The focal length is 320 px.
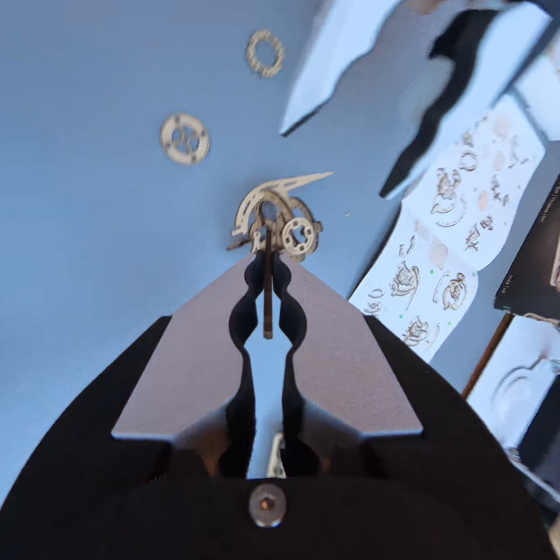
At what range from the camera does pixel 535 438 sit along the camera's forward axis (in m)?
1.035

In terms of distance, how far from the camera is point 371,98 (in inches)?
10.09

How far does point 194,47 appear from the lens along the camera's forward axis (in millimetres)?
196

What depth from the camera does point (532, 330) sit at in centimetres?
43.0

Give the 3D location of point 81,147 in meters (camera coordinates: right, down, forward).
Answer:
(-0.114, -0.076, 0.181)

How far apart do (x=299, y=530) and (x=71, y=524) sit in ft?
0.119

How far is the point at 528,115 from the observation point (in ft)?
1.123

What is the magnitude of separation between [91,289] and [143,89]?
12.4cm

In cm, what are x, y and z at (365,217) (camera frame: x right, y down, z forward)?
(7.2, -5.4, 27.8)

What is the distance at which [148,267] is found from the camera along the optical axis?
0.687ft

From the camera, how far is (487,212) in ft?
1.079

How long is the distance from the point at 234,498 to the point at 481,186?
36.2 cm

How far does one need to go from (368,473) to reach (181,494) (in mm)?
33

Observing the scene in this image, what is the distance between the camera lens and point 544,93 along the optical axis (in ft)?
1.031

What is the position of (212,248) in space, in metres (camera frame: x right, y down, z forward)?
(-0.048, -0.022, 0.226)

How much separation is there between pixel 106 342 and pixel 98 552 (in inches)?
7.32

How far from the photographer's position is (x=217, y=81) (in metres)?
0.205
